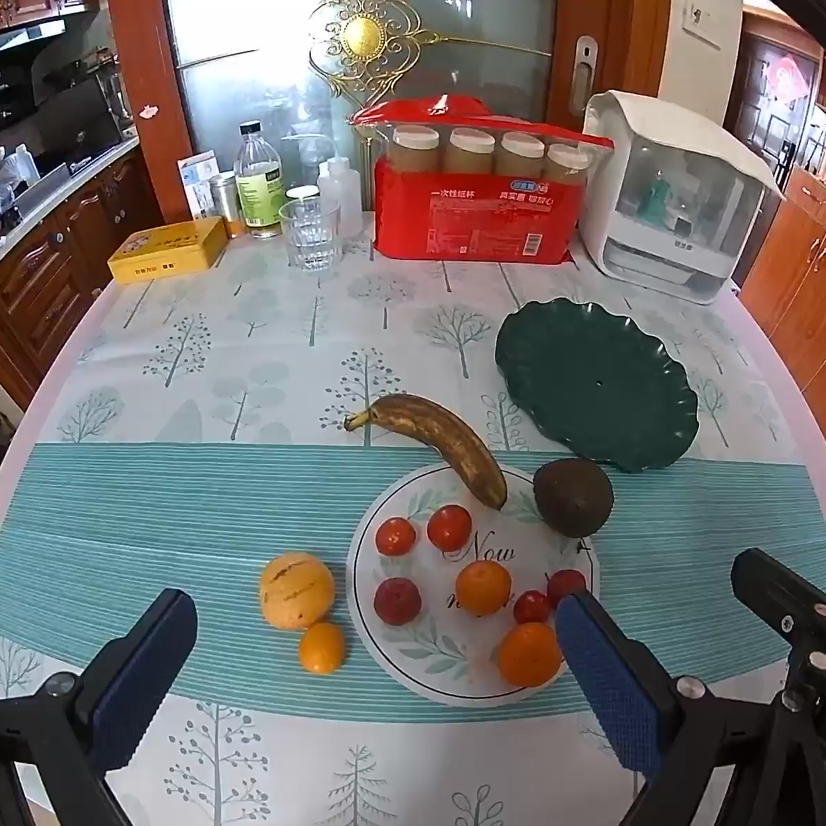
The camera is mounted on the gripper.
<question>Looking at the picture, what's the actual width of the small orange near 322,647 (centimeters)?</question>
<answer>3.2cm</answer>
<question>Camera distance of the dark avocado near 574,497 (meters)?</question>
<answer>0.296m</answer>
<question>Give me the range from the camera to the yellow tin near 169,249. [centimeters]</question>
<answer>53.0cm</answer>
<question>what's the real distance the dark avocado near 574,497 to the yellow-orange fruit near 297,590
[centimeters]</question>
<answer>21.0cm</answer>
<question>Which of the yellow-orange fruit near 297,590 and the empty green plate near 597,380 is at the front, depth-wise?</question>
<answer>The yellow-orange fruit</answer>
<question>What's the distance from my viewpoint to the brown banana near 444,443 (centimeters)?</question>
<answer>35.1cm</answer>
